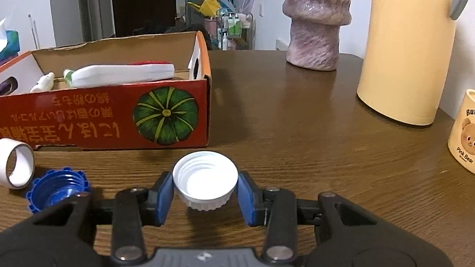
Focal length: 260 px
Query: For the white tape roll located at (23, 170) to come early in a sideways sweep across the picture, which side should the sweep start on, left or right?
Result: left
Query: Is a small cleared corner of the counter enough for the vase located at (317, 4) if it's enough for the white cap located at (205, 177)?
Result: no
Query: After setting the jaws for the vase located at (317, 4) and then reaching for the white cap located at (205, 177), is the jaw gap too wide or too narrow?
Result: too wide
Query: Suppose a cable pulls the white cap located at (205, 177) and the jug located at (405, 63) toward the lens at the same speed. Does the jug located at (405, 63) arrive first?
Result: no
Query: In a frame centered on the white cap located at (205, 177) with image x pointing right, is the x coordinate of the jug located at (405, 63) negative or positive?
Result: positive
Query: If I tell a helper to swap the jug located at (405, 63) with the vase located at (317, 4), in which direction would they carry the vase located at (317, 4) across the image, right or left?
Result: right
